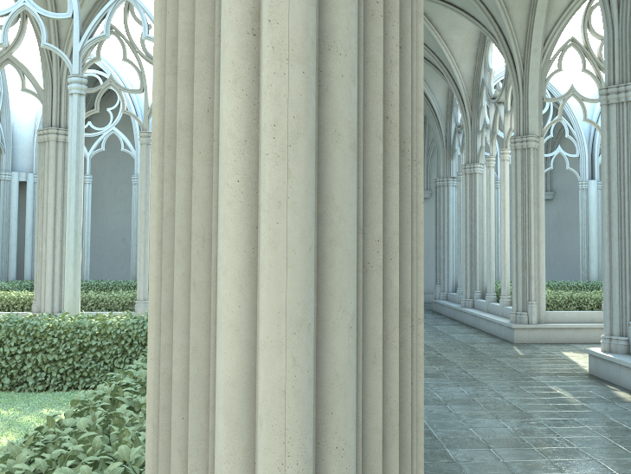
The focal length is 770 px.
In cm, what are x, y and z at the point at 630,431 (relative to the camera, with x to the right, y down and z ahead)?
(302, 187, 727)

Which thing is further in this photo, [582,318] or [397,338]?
[582,318]

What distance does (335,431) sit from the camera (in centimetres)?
177

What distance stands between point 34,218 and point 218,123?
22.9 metres

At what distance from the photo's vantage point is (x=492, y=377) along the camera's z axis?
10.6 metres

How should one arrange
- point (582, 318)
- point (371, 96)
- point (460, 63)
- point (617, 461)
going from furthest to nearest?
point (460, 63) → point (582, 318) → point (617, 461) → point (371, 96)

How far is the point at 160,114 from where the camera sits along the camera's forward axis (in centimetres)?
197

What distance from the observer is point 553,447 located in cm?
671

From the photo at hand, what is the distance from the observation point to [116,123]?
23.5m

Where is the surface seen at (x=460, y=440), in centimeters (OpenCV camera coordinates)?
(133, 185, 699)

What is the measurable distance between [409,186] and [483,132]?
17721mm

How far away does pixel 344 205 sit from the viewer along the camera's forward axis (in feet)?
5.89

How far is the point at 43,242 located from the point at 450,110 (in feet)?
42.0

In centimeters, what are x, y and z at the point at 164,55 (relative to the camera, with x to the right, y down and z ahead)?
(-39, -46, 197)

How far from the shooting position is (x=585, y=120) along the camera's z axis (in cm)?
1531

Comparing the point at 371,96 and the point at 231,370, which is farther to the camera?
the point at 371,96

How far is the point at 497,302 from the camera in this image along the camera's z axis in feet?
61.3

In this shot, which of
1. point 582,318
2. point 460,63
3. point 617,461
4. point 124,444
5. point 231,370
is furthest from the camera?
point 460,63

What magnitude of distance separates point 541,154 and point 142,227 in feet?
26.1

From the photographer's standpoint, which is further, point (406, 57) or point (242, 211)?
point (406, 57)

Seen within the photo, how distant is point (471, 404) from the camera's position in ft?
28.5

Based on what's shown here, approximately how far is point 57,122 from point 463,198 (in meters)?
10.1

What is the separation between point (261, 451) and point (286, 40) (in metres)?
0.91
